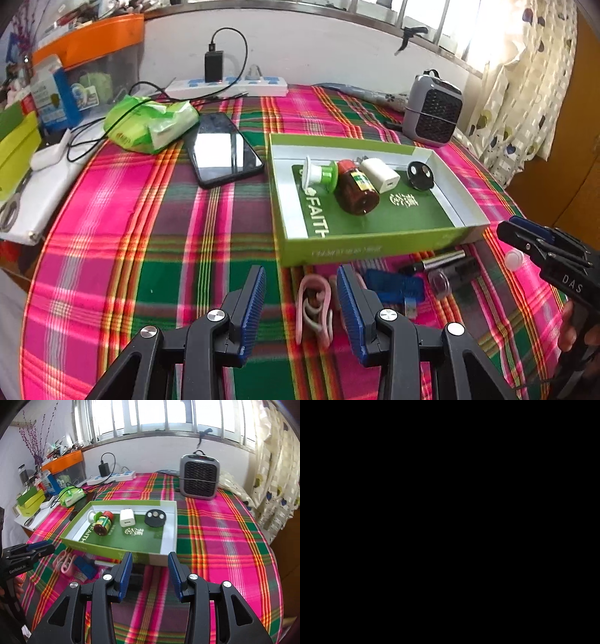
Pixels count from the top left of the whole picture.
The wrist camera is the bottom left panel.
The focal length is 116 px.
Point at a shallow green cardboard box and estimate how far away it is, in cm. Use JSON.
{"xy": [169, 529], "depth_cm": 23.9}
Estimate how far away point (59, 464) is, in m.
0.41
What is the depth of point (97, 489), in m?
0.46
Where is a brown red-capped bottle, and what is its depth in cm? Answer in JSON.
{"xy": [103, 524], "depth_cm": 22.8}
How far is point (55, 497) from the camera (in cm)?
48.7
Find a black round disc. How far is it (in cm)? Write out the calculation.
Location: (155, 518)
Opposite edges: (144, 517), (165, 519)
Size in pixels = sqrt((165 - 144)**2 + (519 - 517)**2) = 21 px
Physical size ~ 4.6 cm
Distance = focal length * physical size / size in pixels = 116 * 4.6 / 21 = 25.4 cm
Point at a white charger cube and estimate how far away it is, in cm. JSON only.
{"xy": [127, 518], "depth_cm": 24.7}
